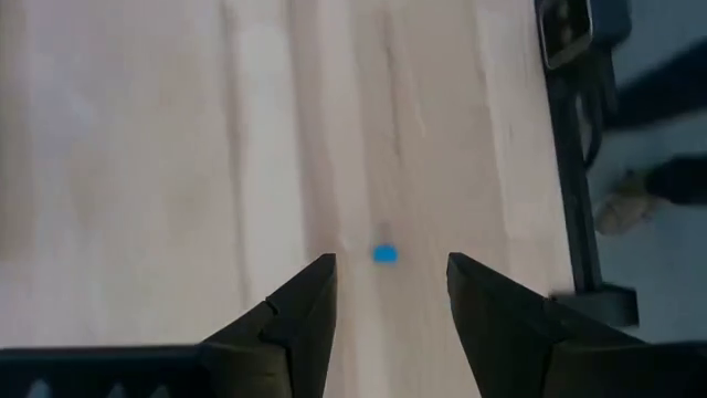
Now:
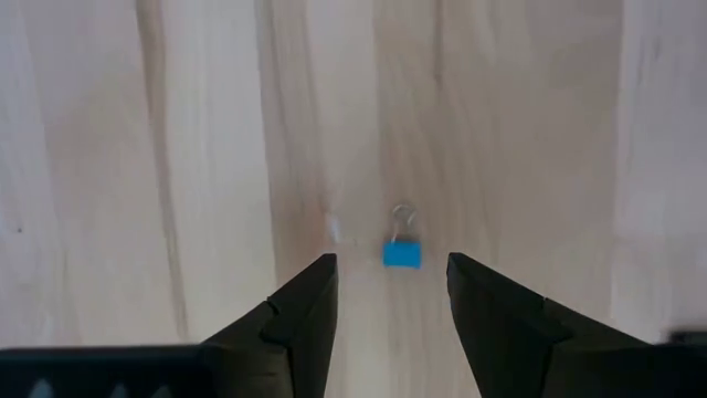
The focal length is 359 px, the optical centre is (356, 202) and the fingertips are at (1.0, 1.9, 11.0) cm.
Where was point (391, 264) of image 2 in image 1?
[378, 261]
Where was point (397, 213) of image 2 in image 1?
[380, 228]
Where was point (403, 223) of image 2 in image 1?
[384, 234]
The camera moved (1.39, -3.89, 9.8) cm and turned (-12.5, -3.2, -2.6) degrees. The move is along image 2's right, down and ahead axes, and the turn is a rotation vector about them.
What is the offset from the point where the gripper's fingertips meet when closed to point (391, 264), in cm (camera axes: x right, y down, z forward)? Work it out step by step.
Match in image 1: (378, 261)
Lens distortion: small
With the camera's turn undone = (378, 261) rotated by (12.5, 3.2, 2.6) degrees = (397, 184)
Parallax in y = 184 - 264 = -80 px
Pixels from centre = 184 - 202 = -18 px
Depth = (focal length * move down - pixels from centre * move ahead) / parallax = (359 * (-3.89) - (-18) * 9.8) / (-80) = (-1396.51 - (-176.4)) / (-80) = -1220.11 / (-80) = 15.3 cm
Right of the camera = (x - centre x) * depth / focal length = (391 - 356) * 15.3 / 359 = 1.5 cm
Down from the camera = (y - centre y) * depth / focal length = (264 - 202) * 15.3 / 359 = 2.6 cm
From the fingertips = (right, down, depth) - fingertips = (1.5, 2.6, 15.3) - (1.0, 1.9, 11.0) = (0.5, 0.7, 4.3) cm
Is that point where the fingertips would close? no
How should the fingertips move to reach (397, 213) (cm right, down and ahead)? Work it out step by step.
Match in image 1: (380, 228)
Lens distortion: small
With the camera's turn undone = (380, 228) rotated by (12.5, 3.2, 2.6) degrees = (401, 151)
Parallax in y = 151 - 213 = -62 px
Pixels from centre = 151 - 202 = -51 px
Depth = (focal length * move down - pixels from centre * move ahead) / parallax = (359 * (-3.89) - (-51) * 9.8) / (-62) = (-1396.51 - (-499.8)) / (-62) = -896.71 / (-62) = 14.5 cm
Right of the camera = (x - centre x) * depth / focal length = (397 - 356) * 14.5 / 359 = 1.7 cm
Down from the camera = (y - centre y) * depth / focal length = (213 - 202) * 14.5 / 359 = 0.4 cm
From the fingertips = (right, down, depth) - fingertips = (1.7, 0.4, 14.5) - (1.0, 1.9, 11.0) = (0.7, -1.5, 3.5) cm
Is that point where the fingertips would close? no
